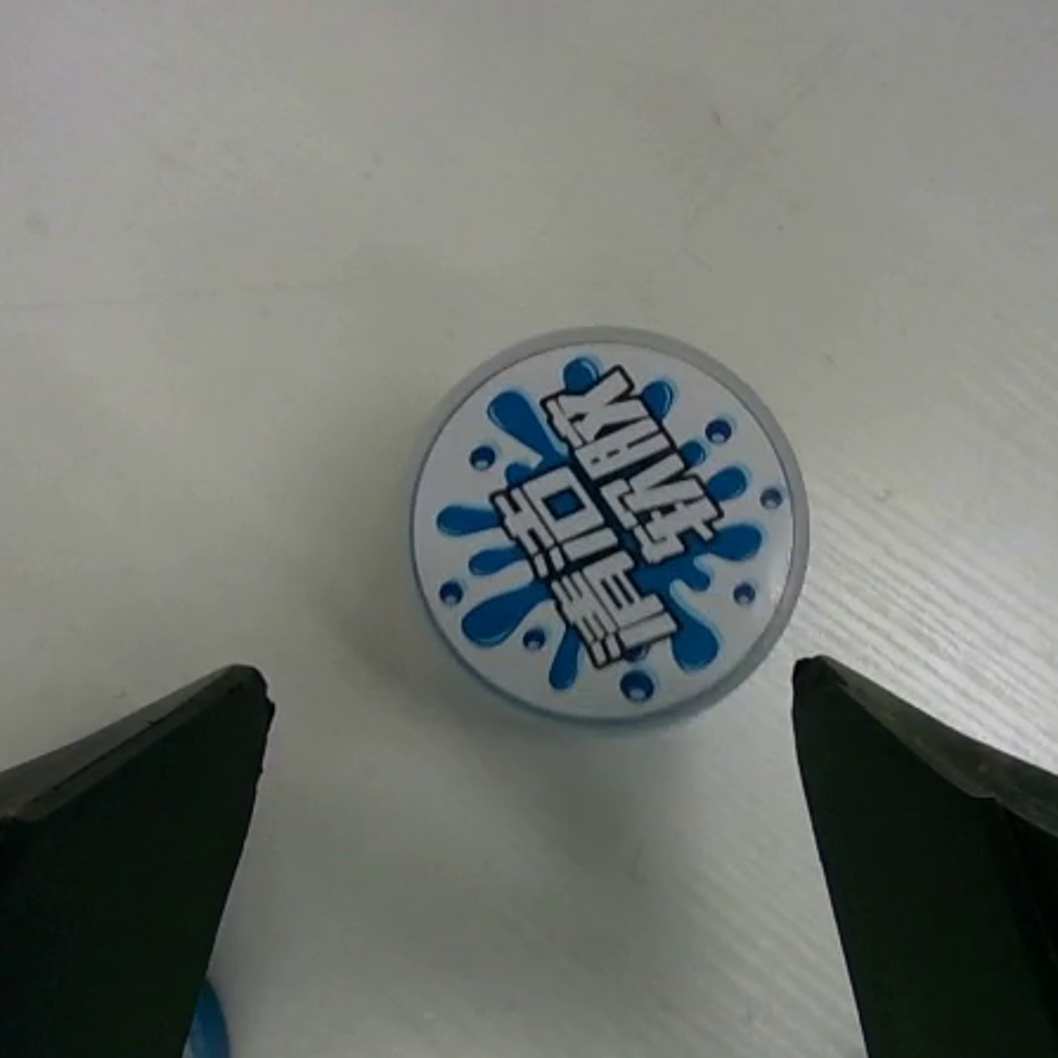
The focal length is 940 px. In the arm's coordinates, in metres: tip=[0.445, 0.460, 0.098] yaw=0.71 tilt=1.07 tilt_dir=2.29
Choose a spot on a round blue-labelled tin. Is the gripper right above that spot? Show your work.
Round blue-labelled tin: at (611, 521)
Spot straight below the gripper: (528, 684)
Gap right in the picture ≈ 0.013 m
Gap up in the picture ≈ 0.023 m
Picture right, in the arm's axes = (cos(yaw), sin(yaw)) = (cos(0.71), sin(0.71)) = (0.758, 0.652)
Picture up, in the arm's axes = (-sin(yaw), cos(yaw)) = (-0.652, 0.758)
Move = gap right × picture right + gap up × picture up = 0.013 × (0.758, 0.652) + 0.023 × (-0.652, 0.758) = (-0.005, 0.026) m
Goal = tip + move = (0.445, 0.460) + (-0.005, 0.026) = (0.440, 0.486) m
Distance to move = √((-0.005)² + 0.026²) = 0.026 m
Lined up (within 0.02 m)? 0.026 ≥ 0.02, so no
